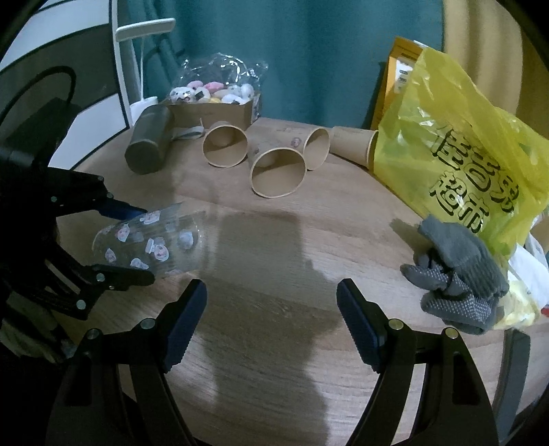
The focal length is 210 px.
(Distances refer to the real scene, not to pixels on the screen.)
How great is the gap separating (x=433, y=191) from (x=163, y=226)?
12.83 inches

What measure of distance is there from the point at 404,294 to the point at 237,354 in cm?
17.0

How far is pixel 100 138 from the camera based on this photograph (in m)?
0.408

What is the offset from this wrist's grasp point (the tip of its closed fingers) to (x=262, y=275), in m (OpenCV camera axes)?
(-0.010, 0.011, 0.068)

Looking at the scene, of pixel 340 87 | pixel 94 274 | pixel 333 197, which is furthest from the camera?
pixel 340 87

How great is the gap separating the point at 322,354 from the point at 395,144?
0.993ft

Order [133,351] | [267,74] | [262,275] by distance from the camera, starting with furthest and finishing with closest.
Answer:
[267,74]
[262,275]
[133,351]

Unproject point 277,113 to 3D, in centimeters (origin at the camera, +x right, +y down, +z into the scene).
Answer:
(1.4, -29.3, 50.4)

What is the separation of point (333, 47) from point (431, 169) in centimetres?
32.1

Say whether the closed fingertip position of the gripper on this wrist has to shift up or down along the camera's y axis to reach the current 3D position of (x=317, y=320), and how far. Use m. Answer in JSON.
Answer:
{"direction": "down", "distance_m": 0.046}

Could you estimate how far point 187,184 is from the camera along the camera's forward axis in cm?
29.4

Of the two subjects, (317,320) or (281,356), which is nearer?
(281,356)

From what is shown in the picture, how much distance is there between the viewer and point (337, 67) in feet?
1.132

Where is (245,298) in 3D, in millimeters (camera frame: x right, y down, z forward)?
(-23, 65, 180)

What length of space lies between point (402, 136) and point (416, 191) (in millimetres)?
88

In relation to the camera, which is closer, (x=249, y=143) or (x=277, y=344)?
(x=277, y=344)

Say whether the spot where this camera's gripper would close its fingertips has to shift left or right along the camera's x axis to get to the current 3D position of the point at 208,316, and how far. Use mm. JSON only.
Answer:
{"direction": "left", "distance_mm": 56}

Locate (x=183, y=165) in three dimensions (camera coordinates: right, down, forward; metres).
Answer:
(-0.151, -0.102, 0.331)

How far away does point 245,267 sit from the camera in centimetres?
20.3

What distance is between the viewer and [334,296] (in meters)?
0.182

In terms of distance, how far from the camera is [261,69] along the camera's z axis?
41.9 centimetres

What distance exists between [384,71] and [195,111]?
1.363ft

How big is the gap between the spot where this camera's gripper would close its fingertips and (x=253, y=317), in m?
0.060

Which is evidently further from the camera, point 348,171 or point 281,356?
point 348,171

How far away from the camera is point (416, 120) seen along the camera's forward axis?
229 mm

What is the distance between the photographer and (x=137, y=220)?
0.150m

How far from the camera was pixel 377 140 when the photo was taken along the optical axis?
0.296 meters
